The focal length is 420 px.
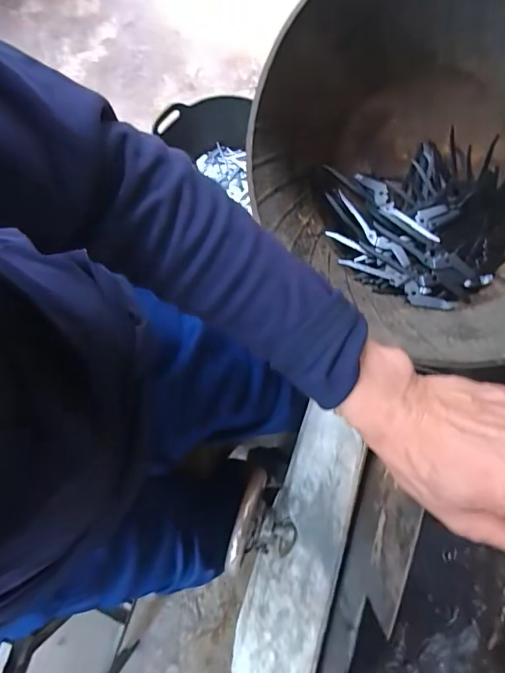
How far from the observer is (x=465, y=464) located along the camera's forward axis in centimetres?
23.2

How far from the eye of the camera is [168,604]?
1202 mm

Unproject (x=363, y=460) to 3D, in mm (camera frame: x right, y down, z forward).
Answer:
(109, 114, 401)

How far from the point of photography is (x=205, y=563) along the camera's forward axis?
0.615 m

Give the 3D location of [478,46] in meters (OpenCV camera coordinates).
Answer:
(0.276, -0.356, 0.447)

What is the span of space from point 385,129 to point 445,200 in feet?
0.440

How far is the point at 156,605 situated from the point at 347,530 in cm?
101.1

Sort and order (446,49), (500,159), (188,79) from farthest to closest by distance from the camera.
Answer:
1. (188,79)
2. (500,159)
3. (446,49)

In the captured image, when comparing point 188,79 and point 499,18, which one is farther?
point 188,79

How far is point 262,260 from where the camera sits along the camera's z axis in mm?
256

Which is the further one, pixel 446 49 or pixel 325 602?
pixel 446 49

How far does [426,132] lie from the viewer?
533 mm

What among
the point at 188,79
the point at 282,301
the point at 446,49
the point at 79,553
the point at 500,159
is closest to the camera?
the point at 282,301

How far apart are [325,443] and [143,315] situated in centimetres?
25.2

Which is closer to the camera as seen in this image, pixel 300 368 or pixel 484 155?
pixel 300 368

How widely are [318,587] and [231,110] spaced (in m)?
1.024

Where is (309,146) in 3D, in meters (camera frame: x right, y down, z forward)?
(0.071, -0.232, 0.479)

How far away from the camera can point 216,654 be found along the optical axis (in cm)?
114.4

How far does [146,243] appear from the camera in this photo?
0.245m

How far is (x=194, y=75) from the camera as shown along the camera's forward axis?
1.332m

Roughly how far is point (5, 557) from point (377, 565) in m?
0.265

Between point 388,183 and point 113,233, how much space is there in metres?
0.450

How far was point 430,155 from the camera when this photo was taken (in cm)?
53.9
